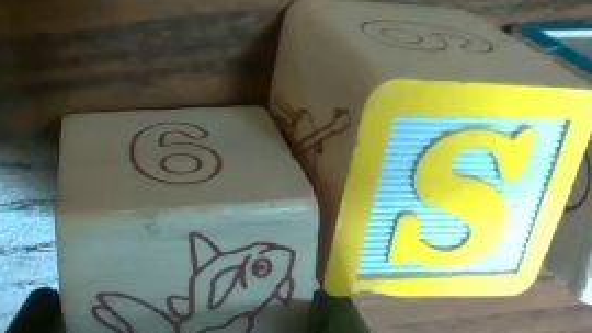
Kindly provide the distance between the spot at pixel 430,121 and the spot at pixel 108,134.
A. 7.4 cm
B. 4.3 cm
B
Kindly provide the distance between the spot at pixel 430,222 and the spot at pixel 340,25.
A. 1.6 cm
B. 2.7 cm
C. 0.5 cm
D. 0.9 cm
B
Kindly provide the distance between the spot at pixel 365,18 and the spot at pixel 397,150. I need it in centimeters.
2.3 cm.
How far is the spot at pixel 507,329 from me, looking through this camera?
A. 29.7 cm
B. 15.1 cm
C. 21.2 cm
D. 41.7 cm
B
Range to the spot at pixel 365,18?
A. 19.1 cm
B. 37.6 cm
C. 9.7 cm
C
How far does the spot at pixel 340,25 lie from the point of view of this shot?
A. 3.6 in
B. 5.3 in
A
